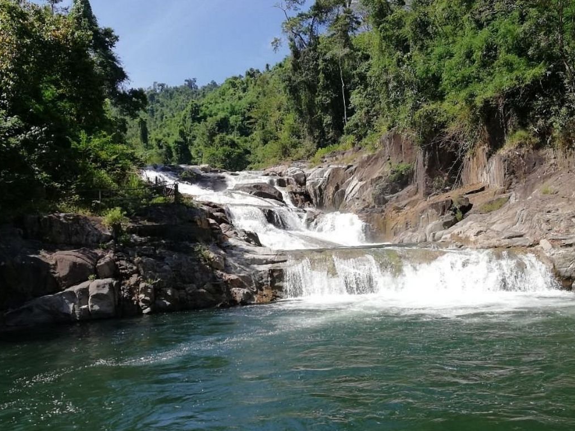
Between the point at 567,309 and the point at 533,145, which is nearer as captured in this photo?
the point at 567,309

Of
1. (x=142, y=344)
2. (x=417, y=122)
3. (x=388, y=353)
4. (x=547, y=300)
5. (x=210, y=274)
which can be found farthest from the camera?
(x=417, y=122)

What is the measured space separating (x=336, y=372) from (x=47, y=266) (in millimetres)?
8803

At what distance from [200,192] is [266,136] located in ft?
86.5

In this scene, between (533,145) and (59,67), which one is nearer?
(59,67)

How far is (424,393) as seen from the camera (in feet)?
18.5

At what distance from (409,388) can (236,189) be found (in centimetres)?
2494

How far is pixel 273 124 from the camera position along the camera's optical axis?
178 ft

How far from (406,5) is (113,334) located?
29.7 metres

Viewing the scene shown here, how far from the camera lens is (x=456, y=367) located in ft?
21.3

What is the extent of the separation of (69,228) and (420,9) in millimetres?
23870

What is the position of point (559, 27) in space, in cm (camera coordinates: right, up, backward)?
(1145, 793, -1916)

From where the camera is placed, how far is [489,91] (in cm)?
2118

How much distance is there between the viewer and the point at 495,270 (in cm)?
1408

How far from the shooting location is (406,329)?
9.10 metres

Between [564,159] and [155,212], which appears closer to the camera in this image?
[155,212]

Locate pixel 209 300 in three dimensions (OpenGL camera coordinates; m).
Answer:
(-2.27, -2.49, -13.74)

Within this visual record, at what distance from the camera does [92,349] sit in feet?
29.3

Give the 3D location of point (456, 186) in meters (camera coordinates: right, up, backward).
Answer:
(8.49, 1.48, -23.03)

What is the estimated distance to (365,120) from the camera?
113 ft

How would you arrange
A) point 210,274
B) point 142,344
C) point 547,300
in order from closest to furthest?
point 142,344 → point 547,300 → point 210,274

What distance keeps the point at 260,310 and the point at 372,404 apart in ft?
24.8

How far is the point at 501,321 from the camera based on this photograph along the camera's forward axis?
9.39 metres
